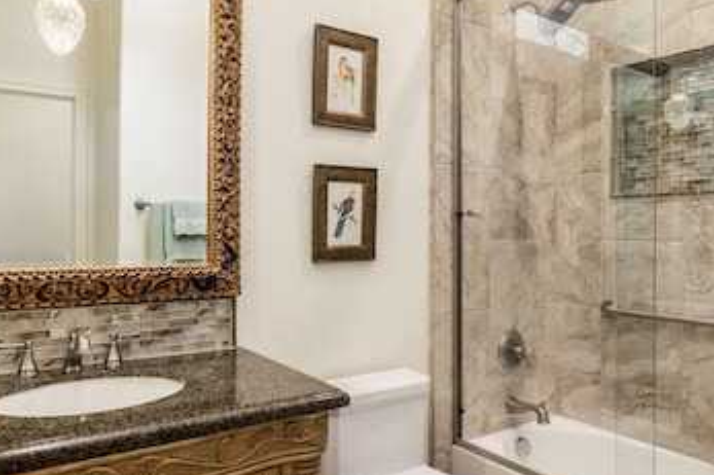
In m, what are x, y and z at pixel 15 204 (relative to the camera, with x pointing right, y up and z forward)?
(-0.88, 0.08, 1.46)

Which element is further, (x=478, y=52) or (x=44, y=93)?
(x=478, y=52)

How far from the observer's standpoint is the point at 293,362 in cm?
194

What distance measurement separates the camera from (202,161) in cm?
175

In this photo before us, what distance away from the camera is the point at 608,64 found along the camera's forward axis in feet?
7.55

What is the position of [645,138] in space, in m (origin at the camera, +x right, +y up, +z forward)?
(1.10, 0.38, 2.28)

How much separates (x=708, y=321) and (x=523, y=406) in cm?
77

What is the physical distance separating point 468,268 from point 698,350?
89 cm

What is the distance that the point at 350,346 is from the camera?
2.08 metres

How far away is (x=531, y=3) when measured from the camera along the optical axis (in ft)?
7.58

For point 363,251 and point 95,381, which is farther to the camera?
point 363,251

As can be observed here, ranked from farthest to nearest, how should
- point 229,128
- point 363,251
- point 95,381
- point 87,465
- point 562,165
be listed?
1. point 562,165
2. point 363,251
3. point 229,128
4. point 95,381
5. point 87,465

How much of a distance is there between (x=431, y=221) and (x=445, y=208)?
9 centimetres

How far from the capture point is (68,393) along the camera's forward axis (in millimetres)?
1420

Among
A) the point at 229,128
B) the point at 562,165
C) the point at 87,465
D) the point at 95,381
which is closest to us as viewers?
the point at 87,465

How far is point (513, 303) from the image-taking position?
2469 millimetres

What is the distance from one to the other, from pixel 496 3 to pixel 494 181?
700 millimetres

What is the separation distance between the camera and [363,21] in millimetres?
2116

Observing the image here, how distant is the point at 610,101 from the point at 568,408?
4.12 ft

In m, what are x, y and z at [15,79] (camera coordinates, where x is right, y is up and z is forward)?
(-0.88, 0.41, 1.47)

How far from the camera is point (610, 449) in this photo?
2.18 metres

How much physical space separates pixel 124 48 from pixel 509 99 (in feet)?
5.05
